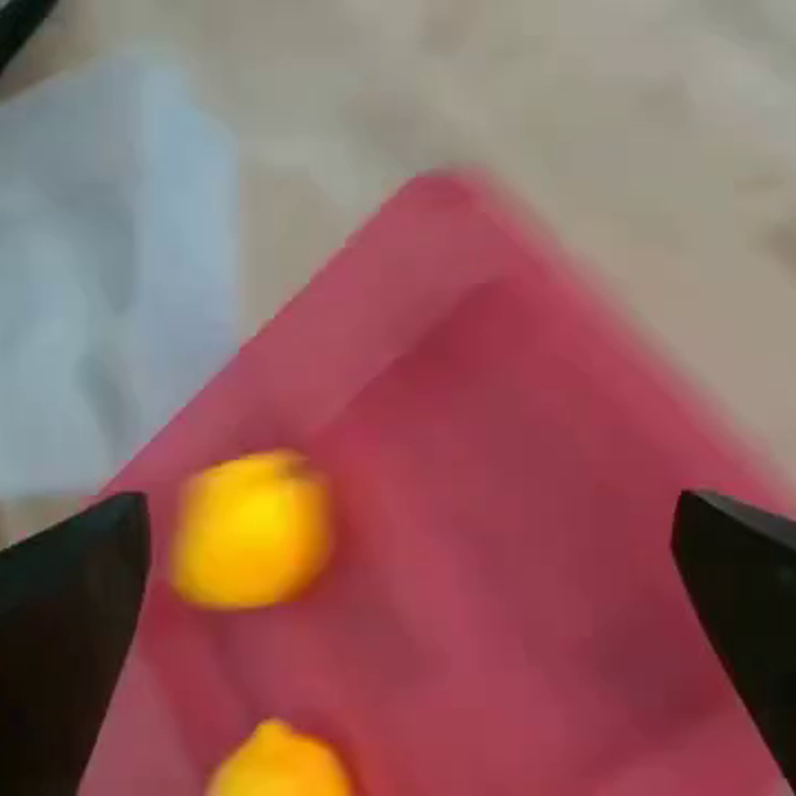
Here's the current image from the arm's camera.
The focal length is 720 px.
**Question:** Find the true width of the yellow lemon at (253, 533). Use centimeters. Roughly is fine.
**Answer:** Approx. 6 cm

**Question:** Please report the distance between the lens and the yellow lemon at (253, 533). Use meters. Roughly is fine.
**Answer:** Approx. 0.26 m

